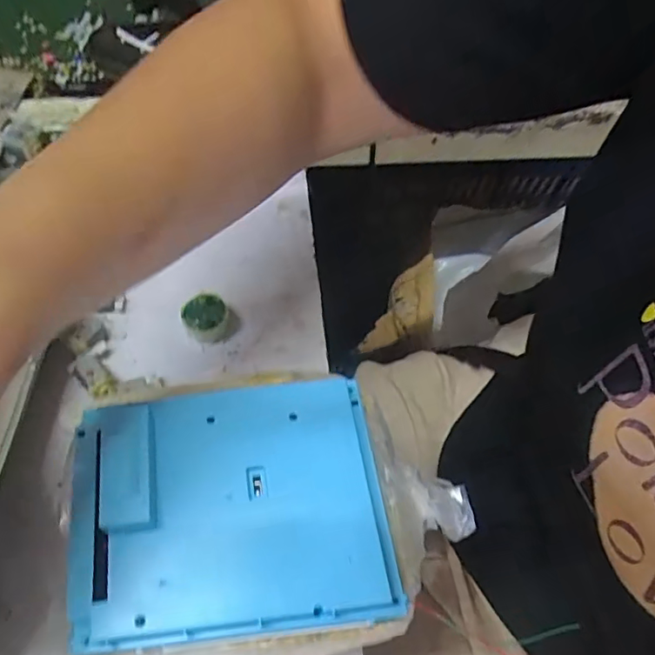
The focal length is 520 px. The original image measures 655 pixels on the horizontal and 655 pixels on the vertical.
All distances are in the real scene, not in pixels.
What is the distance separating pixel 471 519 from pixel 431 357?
193mm

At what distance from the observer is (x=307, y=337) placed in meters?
0.386

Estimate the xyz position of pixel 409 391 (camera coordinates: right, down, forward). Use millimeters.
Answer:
(63, 53, 419)

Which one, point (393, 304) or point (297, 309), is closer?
point (297, 309)

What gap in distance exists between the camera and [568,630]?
0.284 metres

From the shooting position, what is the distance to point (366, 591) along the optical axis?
9.13 inches

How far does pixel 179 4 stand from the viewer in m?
0.621

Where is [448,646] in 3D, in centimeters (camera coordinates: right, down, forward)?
(8.1, 21.6, 33.3)

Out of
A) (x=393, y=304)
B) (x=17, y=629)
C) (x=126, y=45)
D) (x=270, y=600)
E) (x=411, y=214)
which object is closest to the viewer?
(x=270, y=600)

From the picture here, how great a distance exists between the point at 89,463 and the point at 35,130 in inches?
12.95

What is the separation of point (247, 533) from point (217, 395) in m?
0.080

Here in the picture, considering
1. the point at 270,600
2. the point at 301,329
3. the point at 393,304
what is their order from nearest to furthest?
the point at 270,600 → the point at 301,329 → the point at 393,304

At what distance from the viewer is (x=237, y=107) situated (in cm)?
24.5

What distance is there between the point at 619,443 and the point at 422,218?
566 millimetres

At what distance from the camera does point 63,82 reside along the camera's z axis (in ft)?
1.691

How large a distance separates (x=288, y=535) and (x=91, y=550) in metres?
0.095

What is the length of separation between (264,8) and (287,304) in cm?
19.4

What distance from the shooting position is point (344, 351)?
2.744 ft

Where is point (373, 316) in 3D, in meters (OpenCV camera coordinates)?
(0.066, -0.012, 0.819)

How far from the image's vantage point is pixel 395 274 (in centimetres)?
78.6

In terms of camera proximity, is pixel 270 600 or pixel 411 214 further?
pixel 411 214

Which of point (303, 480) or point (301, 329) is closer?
point (303, 480)

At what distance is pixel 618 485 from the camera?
0.213 m
